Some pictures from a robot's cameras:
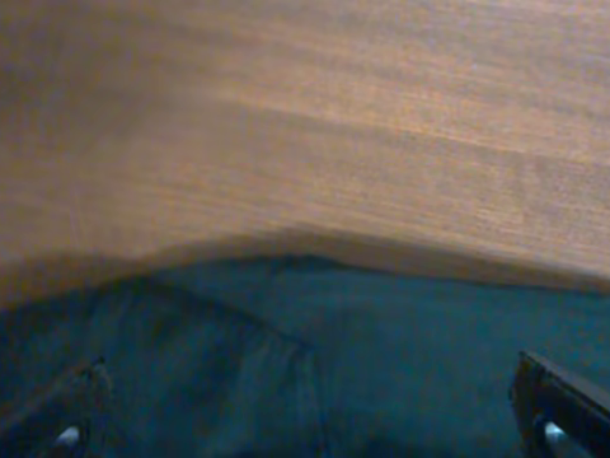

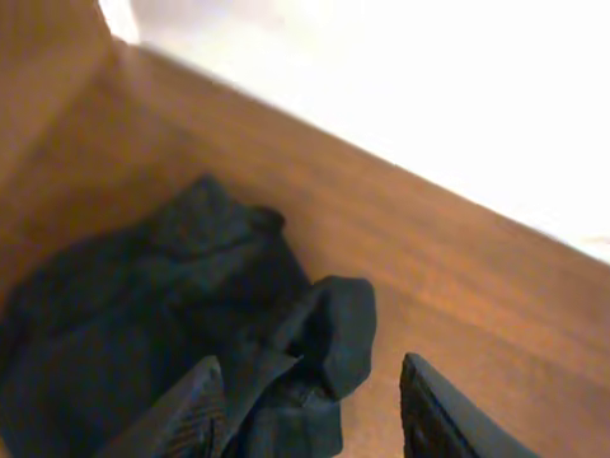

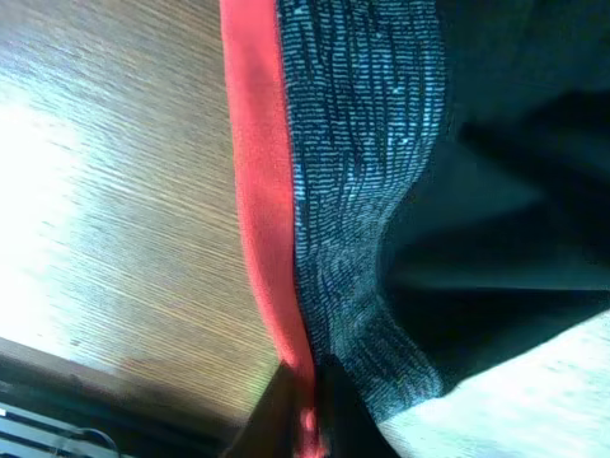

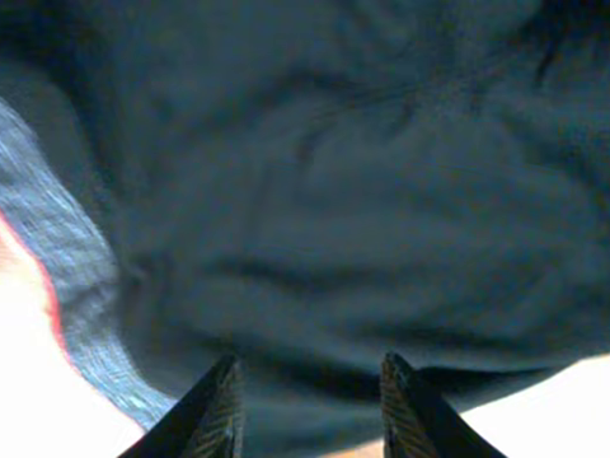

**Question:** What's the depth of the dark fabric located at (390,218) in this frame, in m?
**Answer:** 0.206 metres

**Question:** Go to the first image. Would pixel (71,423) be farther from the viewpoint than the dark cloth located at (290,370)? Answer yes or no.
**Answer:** no

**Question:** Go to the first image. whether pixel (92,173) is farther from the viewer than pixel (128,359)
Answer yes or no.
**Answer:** yes

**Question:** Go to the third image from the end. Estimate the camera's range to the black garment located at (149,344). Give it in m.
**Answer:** 0.355 metres

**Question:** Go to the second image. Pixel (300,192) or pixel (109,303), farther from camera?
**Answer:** pixel (300,192)

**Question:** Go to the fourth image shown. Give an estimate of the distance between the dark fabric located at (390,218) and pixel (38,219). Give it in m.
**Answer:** 0.165 metres

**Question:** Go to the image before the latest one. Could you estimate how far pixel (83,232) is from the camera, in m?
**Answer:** 0.199 metres

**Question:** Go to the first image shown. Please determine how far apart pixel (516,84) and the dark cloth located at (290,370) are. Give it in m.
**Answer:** 0.267 metres

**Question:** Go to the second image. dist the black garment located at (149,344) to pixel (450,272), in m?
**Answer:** 0.328 metres

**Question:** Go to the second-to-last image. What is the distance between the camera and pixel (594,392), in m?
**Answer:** 0.219 metres

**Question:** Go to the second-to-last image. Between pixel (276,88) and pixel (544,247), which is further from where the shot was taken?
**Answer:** pixel (544,247)

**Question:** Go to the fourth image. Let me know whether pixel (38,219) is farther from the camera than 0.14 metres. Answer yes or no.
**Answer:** yes

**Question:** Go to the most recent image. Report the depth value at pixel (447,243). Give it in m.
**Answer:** 0.211 metres

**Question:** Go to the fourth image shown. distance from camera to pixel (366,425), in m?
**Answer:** 0.244 metres

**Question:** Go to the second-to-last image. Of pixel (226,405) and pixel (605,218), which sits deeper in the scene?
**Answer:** pixel (226,405)

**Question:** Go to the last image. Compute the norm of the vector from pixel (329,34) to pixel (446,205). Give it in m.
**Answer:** 0.099 metres

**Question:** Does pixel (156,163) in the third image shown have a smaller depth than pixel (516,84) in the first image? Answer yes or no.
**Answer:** yes

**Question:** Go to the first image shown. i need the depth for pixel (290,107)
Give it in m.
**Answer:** 0.311 metres

